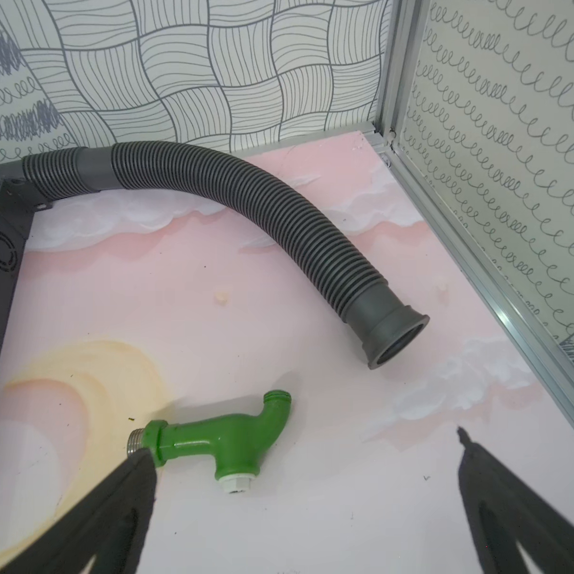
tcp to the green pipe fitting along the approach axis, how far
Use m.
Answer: 0.081 m.
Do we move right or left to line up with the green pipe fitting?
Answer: Left.
